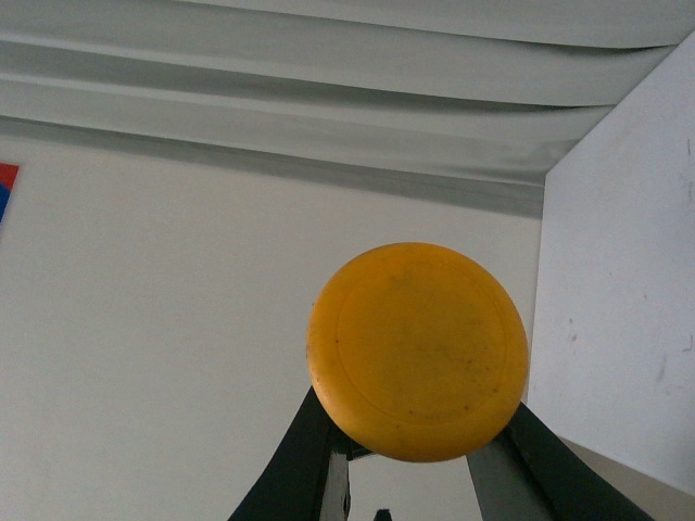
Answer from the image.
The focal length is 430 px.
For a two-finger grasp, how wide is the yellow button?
36 mm.
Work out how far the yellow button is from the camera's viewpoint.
69 mm.
